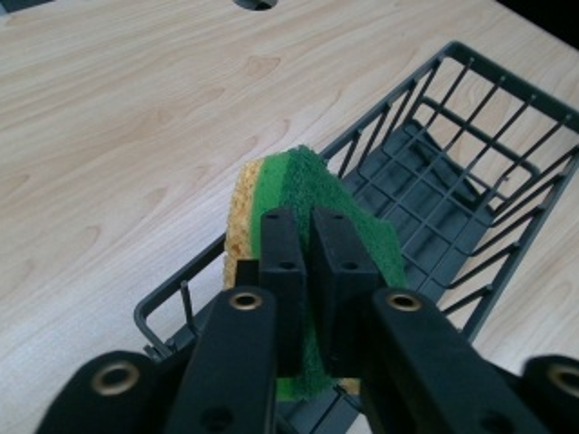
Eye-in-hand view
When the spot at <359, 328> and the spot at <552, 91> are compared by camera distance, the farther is the spot at <552, 91>.
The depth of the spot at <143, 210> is 256 millimeters.
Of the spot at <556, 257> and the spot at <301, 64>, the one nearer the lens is the spot at <556, 257>.
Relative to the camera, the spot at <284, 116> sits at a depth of 323 millimeters.
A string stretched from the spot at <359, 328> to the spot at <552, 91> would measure 436 millimeters.
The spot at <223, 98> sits 321 millimeters from the camera.
